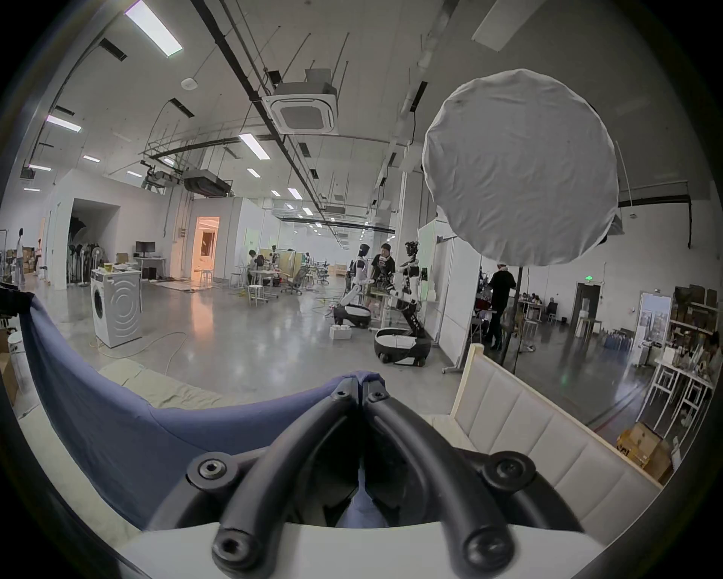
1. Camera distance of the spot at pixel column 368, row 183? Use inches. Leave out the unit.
280.7
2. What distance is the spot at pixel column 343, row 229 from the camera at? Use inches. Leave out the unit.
275.4
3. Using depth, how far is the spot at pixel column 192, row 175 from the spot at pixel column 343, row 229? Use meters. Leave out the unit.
5.273
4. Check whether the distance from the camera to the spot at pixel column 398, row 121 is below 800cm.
yes
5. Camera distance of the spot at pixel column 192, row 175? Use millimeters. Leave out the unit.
4411
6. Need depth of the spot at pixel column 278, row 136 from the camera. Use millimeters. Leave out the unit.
3396
